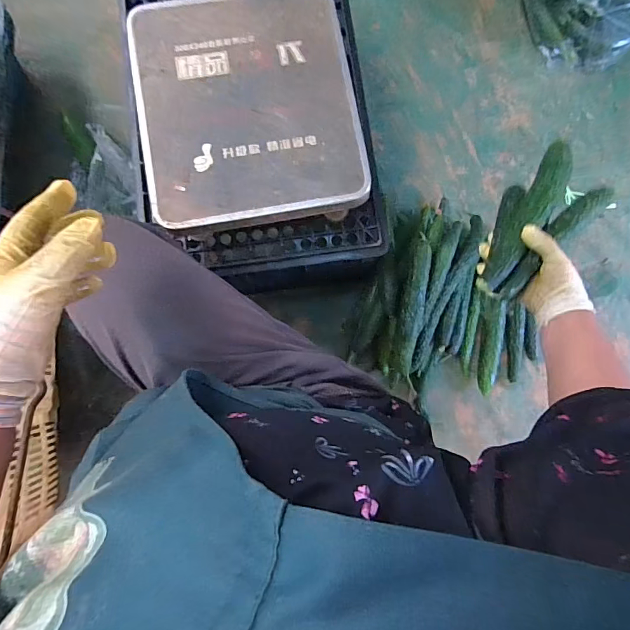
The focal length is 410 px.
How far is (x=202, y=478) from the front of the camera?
213mm

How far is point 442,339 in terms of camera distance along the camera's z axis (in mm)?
768

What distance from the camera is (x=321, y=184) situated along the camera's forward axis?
55.9 cm

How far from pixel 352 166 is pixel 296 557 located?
0.502 meters

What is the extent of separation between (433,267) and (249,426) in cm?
56.4

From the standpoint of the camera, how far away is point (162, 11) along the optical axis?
23.01 inches

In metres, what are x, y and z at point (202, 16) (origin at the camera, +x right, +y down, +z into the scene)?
(-0.160, -0.433, 0.587)

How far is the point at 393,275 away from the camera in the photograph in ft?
2.380

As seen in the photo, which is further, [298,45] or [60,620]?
[298,45]

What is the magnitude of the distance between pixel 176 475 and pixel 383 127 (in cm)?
88.6

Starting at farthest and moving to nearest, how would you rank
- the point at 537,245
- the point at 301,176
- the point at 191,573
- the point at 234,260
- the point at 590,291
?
the point at 590,291
the point at 234,260
the point at 301,176
the point at 537,245
the point at 191,573

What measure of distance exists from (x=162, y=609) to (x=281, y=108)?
0.568 metres

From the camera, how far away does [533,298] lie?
1.718 feet

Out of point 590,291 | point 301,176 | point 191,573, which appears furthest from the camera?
point 590,291

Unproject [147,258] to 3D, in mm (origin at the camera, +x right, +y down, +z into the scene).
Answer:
(-177, -63, 450)

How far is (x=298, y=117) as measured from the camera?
569 mm

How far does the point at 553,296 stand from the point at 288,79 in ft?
1.529

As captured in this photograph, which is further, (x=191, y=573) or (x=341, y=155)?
(x=341, y=155)

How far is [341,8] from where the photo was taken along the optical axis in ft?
2.256

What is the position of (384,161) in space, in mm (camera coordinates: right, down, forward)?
(159, -348, 905)

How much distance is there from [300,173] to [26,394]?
41.0 cm

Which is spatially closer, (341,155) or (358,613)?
(358,613)

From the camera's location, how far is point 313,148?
0.566 meters
